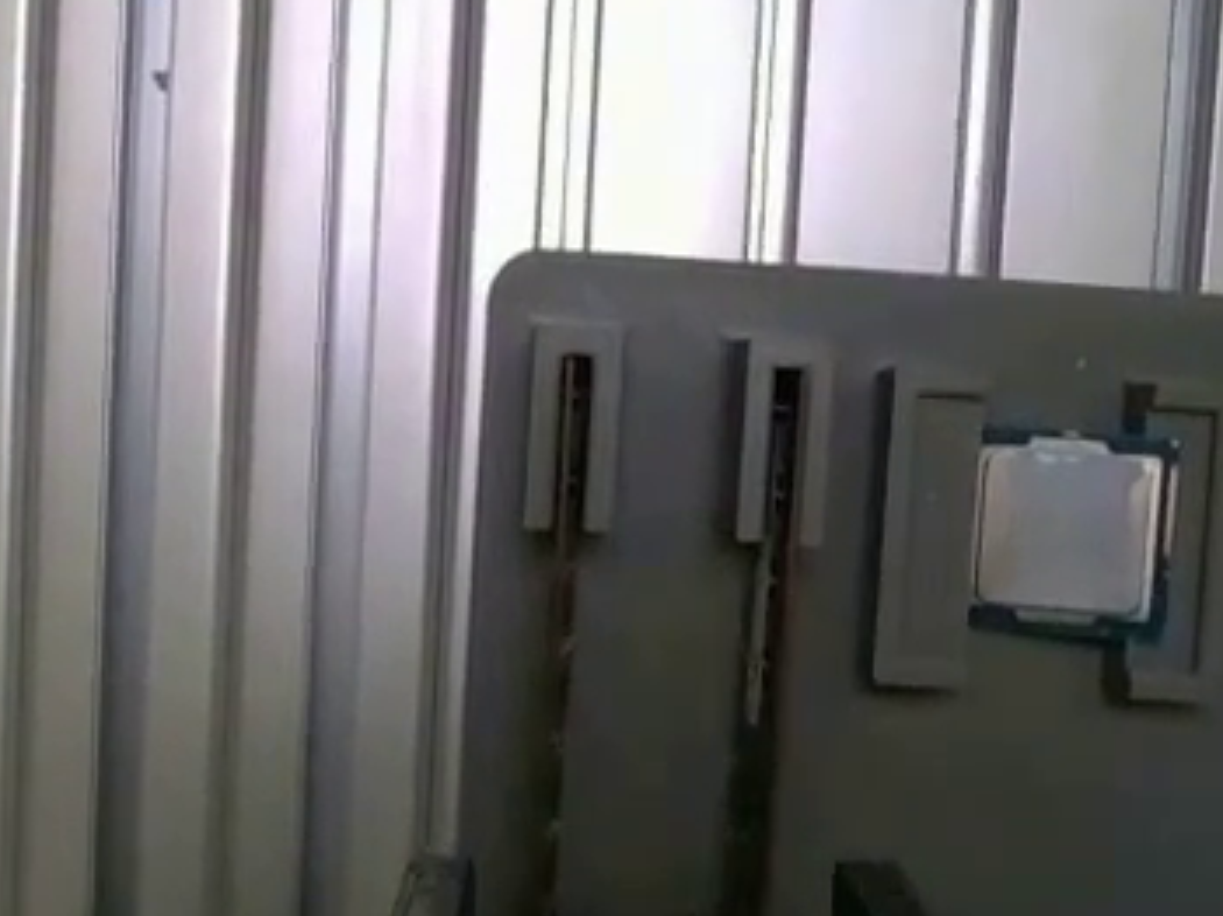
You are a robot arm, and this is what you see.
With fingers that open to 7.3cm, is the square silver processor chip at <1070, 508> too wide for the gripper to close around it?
No
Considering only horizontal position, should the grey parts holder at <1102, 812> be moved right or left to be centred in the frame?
Left
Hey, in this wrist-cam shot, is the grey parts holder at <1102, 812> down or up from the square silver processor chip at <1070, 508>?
Down
